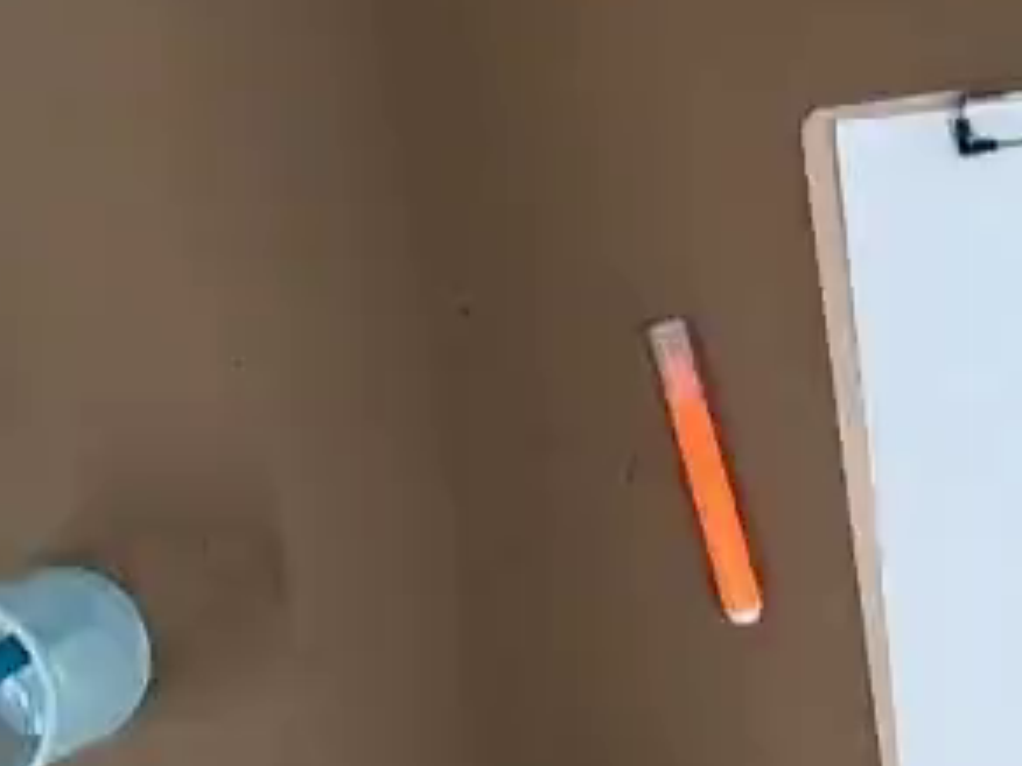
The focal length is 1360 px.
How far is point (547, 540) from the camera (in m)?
0.593
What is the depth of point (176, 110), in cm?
59.9
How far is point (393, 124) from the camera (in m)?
0.593
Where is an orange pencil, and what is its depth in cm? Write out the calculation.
Pixel: (666, 337)
Endpoints: (665, 324), (748, 624)
Apparent size = √((748 - 665)² + (624 - 324)²) = 311 px
Physical size ≈ 13.4 cm
Depth = focal length × physical size / apparent size = 1360 × 13.4 / 311 = 58.6 cm
